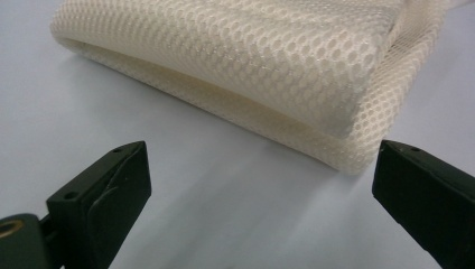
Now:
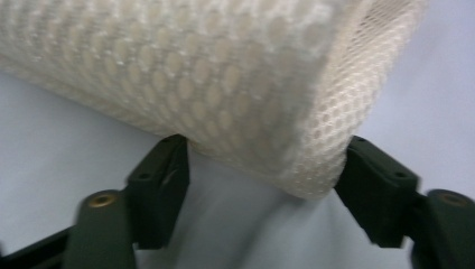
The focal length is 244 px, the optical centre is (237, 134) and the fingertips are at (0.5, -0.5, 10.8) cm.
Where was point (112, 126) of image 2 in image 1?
[183, 112]
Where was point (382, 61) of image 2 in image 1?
[404, 75]
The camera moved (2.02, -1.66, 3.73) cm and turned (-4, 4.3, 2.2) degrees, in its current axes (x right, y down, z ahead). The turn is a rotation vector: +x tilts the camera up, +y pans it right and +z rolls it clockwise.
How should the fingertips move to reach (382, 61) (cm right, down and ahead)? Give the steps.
In image 1: (404, 75)
Lens distortion: small
With the camera's turn undone = (404, 75) rotated by (4, -4.3, -2.2) degrees = (379, 54)
Parallax in y = 54 - 61 = -7 px, too small to triangulate
Estimated depth ~ 9.4 cm
Right of the camera = (x - centre x) * depth / focal length = (382 - 237) * 9.4 / 244 = 5.6 cm
Down from the camera = (y - centre y) * depth / focal length = (61 - 134) * 9.4 / 244 = -2.8 cm
Offset = (right, down, depth) - fingertips = (5.6, -2.8, 9.4) - (0.5, -0.5, 10.8) = (5.1, -2.3, -1.4) cm
Between the fingers? no
